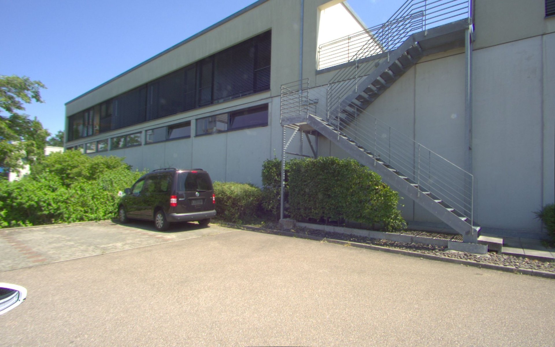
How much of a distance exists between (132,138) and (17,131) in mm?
9777

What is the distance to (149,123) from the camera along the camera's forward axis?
62.7 ft

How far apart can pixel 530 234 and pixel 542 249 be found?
108cm

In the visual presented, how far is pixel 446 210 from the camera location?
609 cm

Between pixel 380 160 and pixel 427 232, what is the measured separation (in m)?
2.21

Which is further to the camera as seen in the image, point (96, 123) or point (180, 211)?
point (96, 123)

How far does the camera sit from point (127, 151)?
21050mm

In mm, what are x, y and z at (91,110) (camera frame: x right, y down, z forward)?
(-17593, -6166, 26782)

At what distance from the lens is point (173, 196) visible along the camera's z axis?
326 inches

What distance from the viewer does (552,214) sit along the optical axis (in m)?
5.85

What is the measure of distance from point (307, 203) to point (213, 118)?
10.0m

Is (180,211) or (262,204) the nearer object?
(180,211)

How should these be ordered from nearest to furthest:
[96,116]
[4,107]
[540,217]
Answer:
[540,217], [4,107], [96,116]

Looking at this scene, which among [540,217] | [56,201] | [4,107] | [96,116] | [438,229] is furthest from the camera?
[96,116]

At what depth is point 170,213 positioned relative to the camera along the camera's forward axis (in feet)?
27.2

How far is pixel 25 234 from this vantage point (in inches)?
305

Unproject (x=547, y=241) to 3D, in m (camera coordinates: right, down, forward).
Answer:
(6.31, 1.42, 6.65)

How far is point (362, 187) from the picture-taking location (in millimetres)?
7720

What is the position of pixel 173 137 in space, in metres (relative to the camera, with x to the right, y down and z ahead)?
(-7.75, -2.97, 21.11)

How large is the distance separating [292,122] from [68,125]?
104ft

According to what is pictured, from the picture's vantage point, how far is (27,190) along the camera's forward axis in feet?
29.1

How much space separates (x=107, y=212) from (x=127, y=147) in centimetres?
1187

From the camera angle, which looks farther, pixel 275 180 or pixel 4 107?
pixel 4 107
